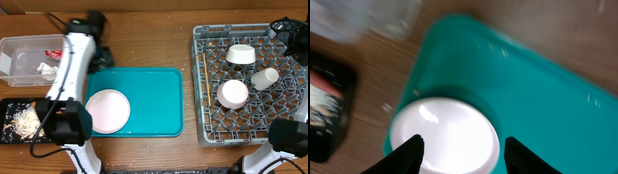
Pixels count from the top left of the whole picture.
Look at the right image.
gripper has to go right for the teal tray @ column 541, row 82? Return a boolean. true
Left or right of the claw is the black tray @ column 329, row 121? left
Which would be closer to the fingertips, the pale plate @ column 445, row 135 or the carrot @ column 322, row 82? the pale plate
